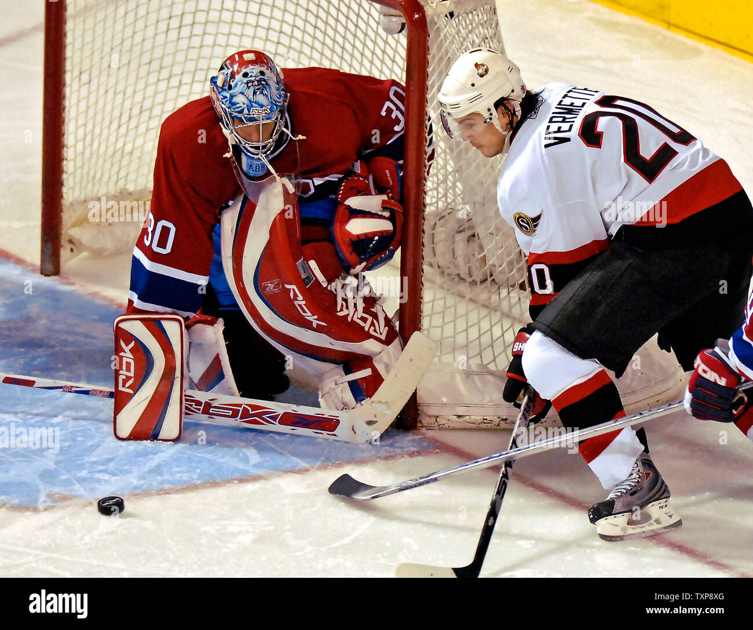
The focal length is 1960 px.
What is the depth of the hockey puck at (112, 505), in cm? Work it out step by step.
Endpoints: (97, 506), (124, 506)
True span ≈ 6.1 cm
Span in the image = 124 - 97 = 27 px
Depth = focal length · true span / span in the image = 1960 · 6.1 / 27 = 442.8 cm
